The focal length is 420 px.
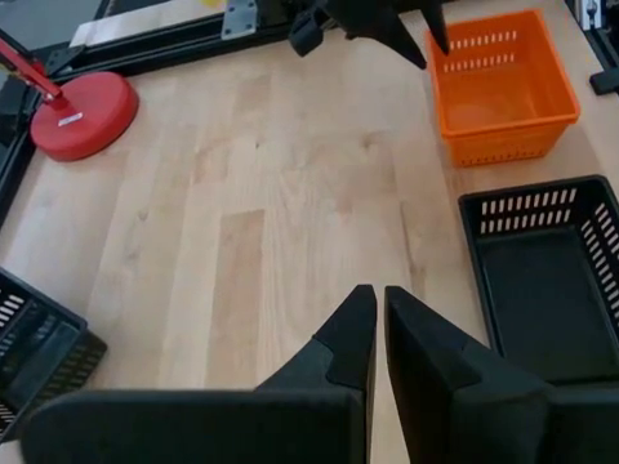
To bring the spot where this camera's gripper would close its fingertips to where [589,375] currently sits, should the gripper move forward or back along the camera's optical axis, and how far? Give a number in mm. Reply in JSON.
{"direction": "forward", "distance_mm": 171}

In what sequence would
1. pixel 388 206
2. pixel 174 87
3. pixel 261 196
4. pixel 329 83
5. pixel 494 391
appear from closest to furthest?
pixel 494 391
pixel 388 206
pixel 261 196
pixel 329 83
pixel 174 87

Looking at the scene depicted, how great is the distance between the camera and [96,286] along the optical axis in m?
0.45

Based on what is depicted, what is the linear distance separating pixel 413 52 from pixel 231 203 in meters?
0.24

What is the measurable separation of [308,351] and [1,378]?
480mm

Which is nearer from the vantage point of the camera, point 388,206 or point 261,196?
point 388,206

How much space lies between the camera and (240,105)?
0.54 meters

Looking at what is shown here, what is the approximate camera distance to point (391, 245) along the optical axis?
1.243 ft

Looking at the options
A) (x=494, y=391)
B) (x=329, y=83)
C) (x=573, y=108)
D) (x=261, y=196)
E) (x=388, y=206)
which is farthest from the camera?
(x=329, y=83)

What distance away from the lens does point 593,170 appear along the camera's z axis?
359 millimetres

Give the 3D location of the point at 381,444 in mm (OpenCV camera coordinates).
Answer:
(52, 155, 299)

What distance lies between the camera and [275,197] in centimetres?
44.5

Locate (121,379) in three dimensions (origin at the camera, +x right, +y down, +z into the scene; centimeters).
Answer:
(-16.8, 13.3, 38.5)

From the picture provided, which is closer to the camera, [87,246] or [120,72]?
[87,246]

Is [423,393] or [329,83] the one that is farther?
[329,83]

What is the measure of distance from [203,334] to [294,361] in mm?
341

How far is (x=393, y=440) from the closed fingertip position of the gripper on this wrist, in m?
0.23

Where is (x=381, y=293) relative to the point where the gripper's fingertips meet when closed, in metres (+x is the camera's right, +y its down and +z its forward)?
(0.044, 0.033, 0.250)

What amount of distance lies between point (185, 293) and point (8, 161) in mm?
357

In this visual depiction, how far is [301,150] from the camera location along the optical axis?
0.47 meters

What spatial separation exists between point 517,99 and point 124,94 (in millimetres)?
491

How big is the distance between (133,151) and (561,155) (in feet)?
1.61

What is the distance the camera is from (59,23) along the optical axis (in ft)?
8.38

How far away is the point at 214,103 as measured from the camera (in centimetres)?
55.3

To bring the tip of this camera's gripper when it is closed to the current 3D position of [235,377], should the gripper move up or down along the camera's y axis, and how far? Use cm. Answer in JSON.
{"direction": "down", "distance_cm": 10.2}

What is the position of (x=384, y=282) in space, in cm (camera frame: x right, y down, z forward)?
(6.6, 4.5, 36.2)

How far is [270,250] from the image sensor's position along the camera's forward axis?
1.355 feet
